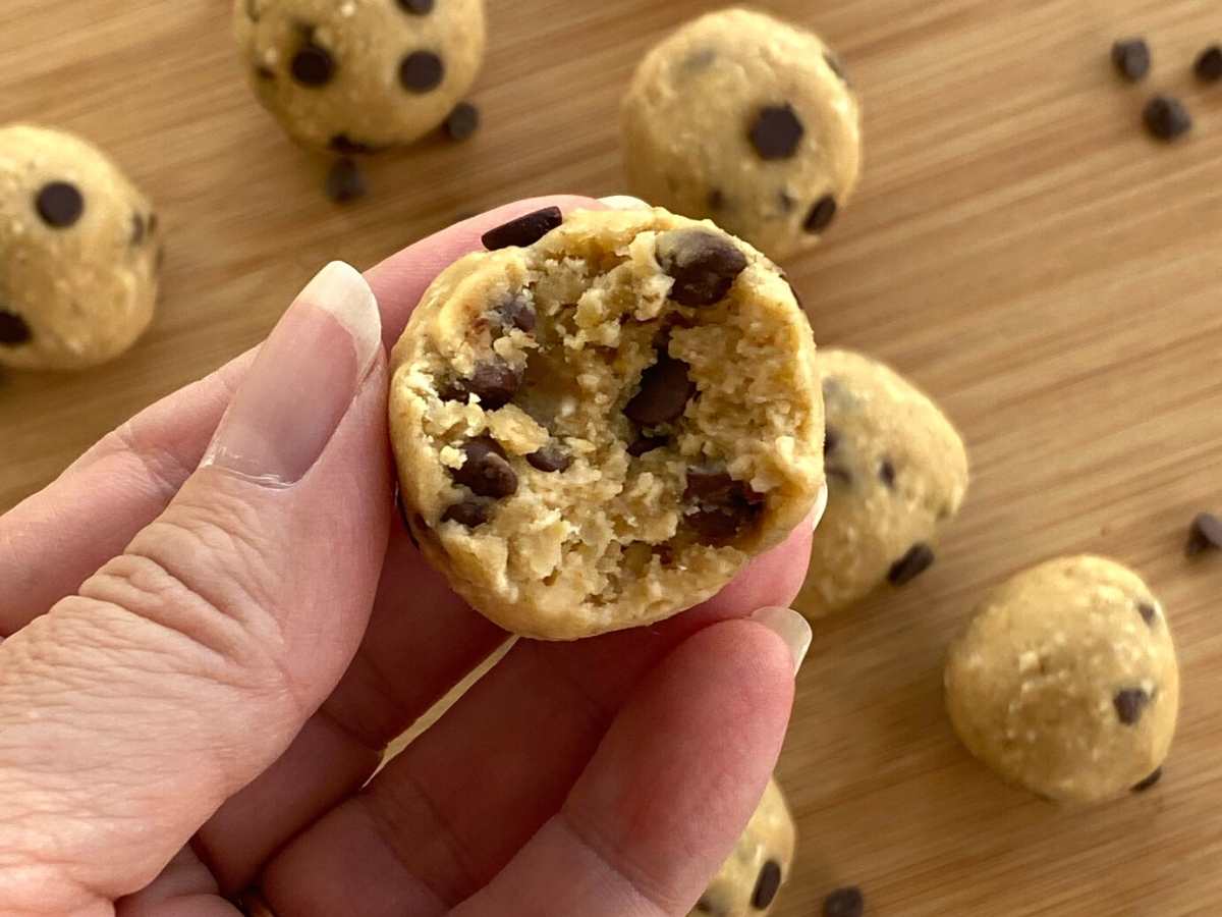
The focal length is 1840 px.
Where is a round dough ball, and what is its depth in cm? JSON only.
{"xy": [603, 418], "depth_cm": 17.3}
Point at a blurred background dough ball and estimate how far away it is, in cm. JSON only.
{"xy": [744, 129], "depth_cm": 23.3}
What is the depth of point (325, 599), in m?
0.17
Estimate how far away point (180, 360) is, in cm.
25.4
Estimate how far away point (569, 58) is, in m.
0.26
